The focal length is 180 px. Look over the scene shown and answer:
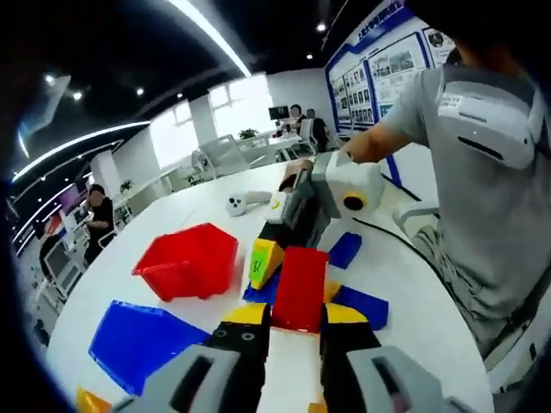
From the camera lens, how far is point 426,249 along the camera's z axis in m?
0.342

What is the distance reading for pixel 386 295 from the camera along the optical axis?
200 mm

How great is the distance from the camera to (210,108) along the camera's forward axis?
3.736 metres

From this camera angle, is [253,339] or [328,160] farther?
[328,160]

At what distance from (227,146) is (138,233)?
45.26 inches

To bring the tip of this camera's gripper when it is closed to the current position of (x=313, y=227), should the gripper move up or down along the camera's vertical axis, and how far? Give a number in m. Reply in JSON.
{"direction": "up", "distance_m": 0.045}

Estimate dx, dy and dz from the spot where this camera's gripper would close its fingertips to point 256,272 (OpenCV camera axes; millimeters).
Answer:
(-28, -5, 39)

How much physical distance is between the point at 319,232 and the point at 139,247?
60.4 cm

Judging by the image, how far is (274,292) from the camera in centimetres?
16.2

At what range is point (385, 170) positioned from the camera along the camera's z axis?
2.301m

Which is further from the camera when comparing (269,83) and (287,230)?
(269,83)

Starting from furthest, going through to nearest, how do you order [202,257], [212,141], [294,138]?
[294,138]
[212,141]
[202,257]

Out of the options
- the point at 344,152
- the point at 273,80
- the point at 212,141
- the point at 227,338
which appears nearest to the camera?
the point at 227,338

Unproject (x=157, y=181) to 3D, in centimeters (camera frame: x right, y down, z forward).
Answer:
(-287.0, -92.5, 314.2)

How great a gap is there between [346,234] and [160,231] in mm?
606

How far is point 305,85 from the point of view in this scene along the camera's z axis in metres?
3.490

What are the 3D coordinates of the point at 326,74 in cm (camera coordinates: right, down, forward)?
(87.1, -344.9, 308.8)

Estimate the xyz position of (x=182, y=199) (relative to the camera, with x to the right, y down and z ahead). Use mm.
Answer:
(-541, -123, 808)

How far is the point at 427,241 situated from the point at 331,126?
4.424m

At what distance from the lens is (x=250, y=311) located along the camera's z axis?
0.308 feet

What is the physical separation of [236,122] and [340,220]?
4.668 m

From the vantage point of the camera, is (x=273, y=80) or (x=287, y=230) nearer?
(x=287, y=230)

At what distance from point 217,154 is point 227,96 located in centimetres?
341.7

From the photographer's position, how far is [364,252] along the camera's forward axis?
0.915ft

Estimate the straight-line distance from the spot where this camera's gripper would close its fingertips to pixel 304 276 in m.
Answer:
0.018

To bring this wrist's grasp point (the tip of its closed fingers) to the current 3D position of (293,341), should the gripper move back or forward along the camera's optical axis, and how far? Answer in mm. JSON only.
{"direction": "forward", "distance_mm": 55}

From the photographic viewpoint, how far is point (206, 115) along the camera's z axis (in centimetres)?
382.0
